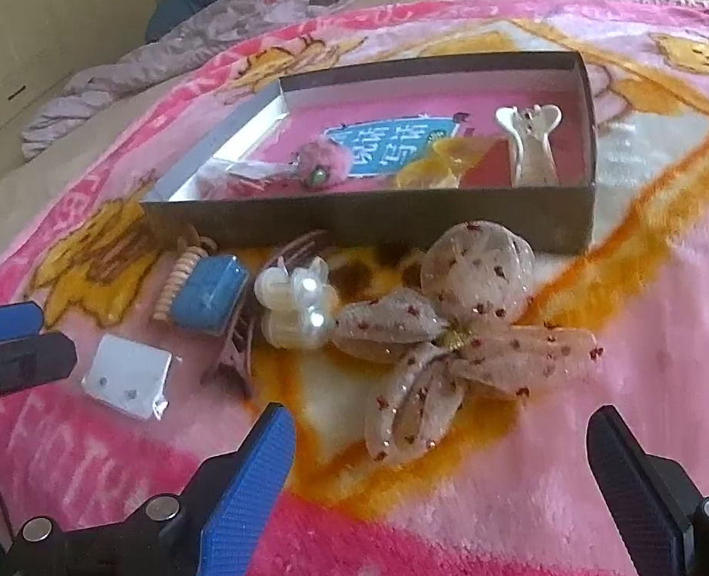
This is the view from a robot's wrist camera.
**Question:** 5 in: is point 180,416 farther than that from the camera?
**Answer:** Yes

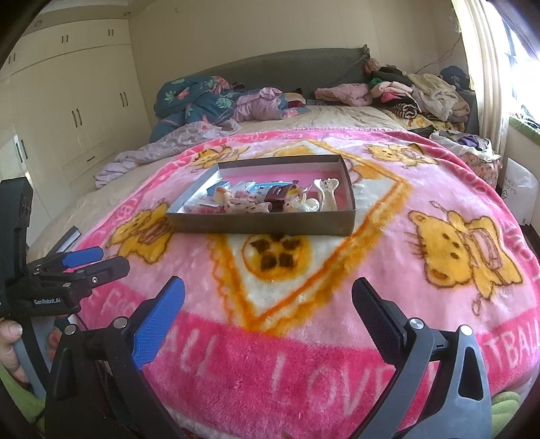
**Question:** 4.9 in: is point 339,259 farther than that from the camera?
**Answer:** Yes

